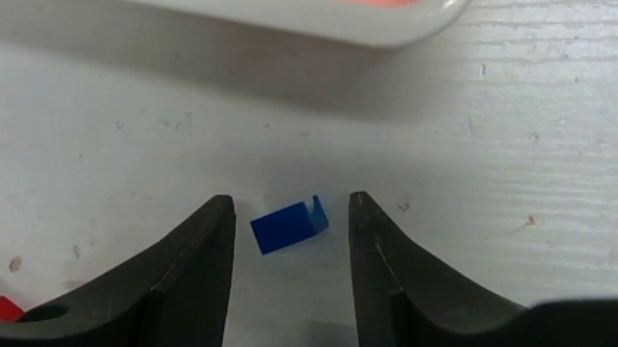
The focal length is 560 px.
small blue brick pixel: <289, 224>
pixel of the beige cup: Not in this picture
